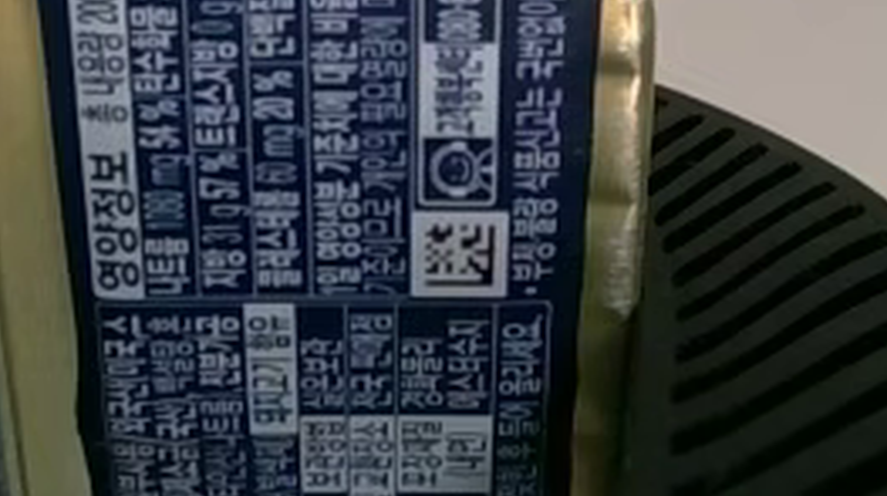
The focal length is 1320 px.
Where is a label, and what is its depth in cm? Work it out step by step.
Position in the image: (298, 113)
Opposite edges: (69, 227), (581, 227)
Apparent size = 581 − 69 = 512 px
Physical size ≈ 3.6 cm
Depth = focal length × physical size / apparent size = 1320 × 3.6 / 512 = 9.3 cm
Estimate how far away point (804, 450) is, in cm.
8.5
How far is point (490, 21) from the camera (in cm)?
9.0
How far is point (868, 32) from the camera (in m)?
0.266
